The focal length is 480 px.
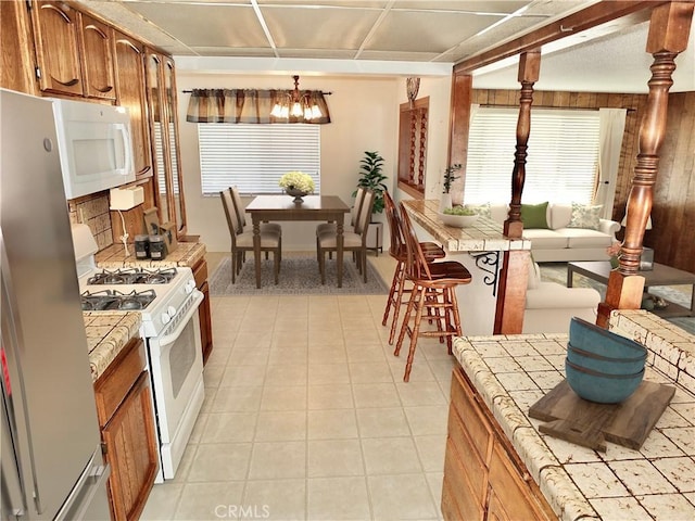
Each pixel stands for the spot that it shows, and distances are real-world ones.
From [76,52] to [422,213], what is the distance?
2530 millimetres

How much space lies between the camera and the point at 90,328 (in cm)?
175

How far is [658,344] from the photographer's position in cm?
154

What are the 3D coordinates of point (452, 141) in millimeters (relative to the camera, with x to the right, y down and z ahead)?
(907, -1030, 4145)

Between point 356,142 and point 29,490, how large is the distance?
5.90 m

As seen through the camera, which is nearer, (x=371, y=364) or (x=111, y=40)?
(x=111, y=40)

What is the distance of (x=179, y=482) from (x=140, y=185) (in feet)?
5.87

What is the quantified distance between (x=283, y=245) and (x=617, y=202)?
15.3ft

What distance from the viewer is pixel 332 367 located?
10.9ft

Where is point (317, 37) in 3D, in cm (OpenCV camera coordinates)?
(-19, -139, 298)

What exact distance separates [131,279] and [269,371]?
124cm

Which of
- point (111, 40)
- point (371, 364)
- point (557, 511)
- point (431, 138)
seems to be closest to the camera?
point (557, 511)

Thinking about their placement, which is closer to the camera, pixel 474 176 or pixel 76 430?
pixel 76 430

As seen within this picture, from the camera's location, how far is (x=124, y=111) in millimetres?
2342

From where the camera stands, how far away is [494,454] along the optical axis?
1322mm

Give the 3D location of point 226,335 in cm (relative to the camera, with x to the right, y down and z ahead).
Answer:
(-97, 61, 384)

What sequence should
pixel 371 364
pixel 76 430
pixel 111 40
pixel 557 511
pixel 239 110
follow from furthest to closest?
pixel 239 110 → pixel 371 364 → pixel 111 40 → pixel 76 430 → pixel 557 511

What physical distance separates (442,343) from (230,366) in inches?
62.7

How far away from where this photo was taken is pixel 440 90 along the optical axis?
14.6 ft

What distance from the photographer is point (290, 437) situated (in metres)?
2.54

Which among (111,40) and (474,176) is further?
(474,176)

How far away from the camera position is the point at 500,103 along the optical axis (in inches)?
246

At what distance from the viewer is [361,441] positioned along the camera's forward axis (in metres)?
2.51
